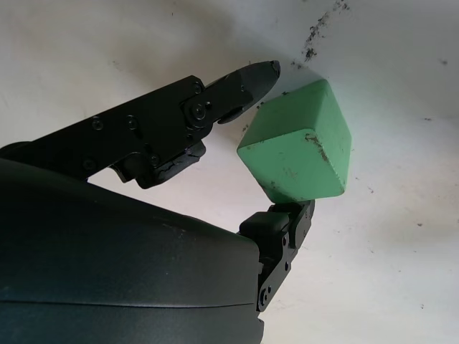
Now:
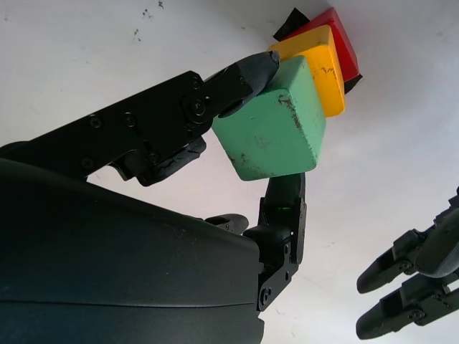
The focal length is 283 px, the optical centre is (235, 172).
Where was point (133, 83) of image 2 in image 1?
[235, 178]
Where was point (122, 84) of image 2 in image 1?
[219, 179]
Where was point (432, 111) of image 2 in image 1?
out of view
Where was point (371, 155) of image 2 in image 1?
out of view
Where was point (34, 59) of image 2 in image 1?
hidden
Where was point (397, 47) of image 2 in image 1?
out of view
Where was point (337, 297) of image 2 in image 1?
out of view
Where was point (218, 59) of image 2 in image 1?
[370, 156]
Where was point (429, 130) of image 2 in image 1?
out of view
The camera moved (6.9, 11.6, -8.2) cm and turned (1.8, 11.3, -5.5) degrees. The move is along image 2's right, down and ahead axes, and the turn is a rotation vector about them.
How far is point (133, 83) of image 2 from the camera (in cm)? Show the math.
Same point in image 1: (235, 178)
Lens distortion: small
Without the rotation = (235, 178) rotated by (-1.8, -11.3, 5.5) degrees = (177, 184)
Parallax in y = 184 − 83 = 101 px
Pixels from centre = 184 − 172 = 12 px
Depth = (focal length × move down − pixels from centre × move ahead) / parallax = (283 × 11.6 − 12 × (-8.2)) / 101 = (3282.8 − (-98.4)) / 101 = 3381.2 / 101 = 33.5 cm
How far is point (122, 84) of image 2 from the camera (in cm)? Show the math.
Same point in image 1: (219, 179)
Lens distortion: small
Without the rotation = (219, 179) rotated by (-1.8, -11.3, 5.5) degrees = (161, 184)
Parallax in y = 184 − 84 = 100 px
Pixels from centre = 184 − 172 = 12 px
Depth = (focal length × move down − pixels from centre × move ahead) / parallax = (283 × 11.6 − 12 × (-8.2)) / 100 = (3282.8 − (-98.4)) / 100 = 3381.2 / 100 = 33.8 cm
